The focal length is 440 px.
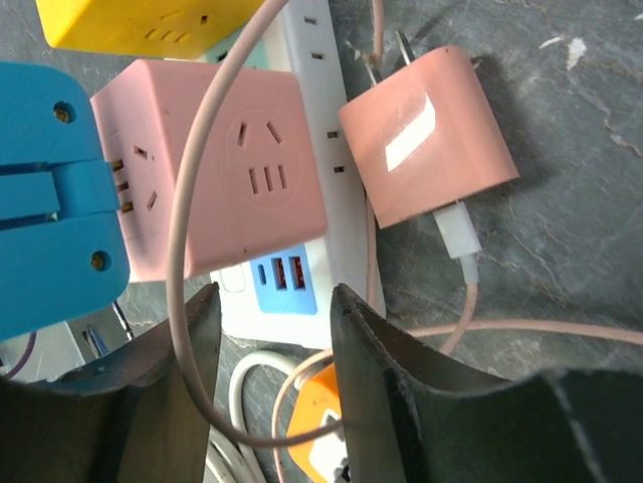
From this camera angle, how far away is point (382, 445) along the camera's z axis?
78mm

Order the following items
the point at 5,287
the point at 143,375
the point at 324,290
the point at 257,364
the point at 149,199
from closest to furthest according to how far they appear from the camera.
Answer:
1. the point at 143,375
2. the point at 5,287
3. the point at 149,199
4. the point at 324,290
5. the point at 257,364

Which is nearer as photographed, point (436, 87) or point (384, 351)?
point (384, 351)

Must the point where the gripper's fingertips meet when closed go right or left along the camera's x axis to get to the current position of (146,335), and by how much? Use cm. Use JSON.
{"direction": "left", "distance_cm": 2.4}

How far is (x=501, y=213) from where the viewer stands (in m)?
0.15

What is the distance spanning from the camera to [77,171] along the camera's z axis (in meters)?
0.11

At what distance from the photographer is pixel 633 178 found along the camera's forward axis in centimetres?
12.5

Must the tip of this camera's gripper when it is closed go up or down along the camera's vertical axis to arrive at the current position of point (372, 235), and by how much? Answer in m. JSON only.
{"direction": "up", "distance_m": 0.019}

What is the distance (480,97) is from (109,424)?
4.97 inches

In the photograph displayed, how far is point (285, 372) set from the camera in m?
0.21

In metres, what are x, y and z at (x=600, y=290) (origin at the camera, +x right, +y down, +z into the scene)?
(0.081, 0.014, 0.135)

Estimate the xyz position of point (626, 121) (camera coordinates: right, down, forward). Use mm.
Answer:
(81, -32, 123)

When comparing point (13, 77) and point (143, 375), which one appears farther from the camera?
point (13, 77)

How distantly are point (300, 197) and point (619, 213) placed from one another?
92mm

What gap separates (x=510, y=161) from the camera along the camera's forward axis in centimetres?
13.2

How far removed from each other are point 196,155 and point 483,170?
8.3 centimetres

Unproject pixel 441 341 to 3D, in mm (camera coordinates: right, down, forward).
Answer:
(45, 38, 170)

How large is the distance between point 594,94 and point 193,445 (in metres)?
0.14

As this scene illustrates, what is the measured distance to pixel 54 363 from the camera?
0.50 meters

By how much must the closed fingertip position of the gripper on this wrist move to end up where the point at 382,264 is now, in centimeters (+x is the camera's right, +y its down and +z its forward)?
(4.0, -0.8, 3.2)

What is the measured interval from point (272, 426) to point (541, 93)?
199mm

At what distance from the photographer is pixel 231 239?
0.13 metres

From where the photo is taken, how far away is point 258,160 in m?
0.14

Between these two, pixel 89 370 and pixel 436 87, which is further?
pixel 436 87

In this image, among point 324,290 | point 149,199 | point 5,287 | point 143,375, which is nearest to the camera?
point 143,375

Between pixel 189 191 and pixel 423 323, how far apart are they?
116 mm

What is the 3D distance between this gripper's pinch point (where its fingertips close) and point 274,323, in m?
0.04
